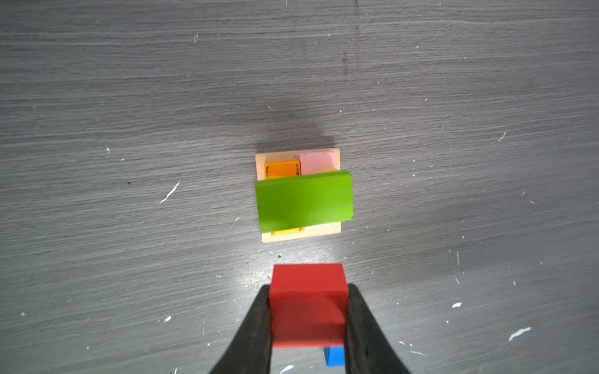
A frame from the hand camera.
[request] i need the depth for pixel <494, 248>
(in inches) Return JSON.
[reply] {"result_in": 9.9}
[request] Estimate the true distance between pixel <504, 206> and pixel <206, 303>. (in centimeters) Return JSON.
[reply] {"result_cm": 34.2}
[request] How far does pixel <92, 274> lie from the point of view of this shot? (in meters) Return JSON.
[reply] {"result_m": 0.186}
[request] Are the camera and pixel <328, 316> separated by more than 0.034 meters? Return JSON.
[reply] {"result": true}
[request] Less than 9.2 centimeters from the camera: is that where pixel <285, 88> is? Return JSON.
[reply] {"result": false}
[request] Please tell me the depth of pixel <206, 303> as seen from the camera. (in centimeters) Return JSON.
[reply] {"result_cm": 20.6}
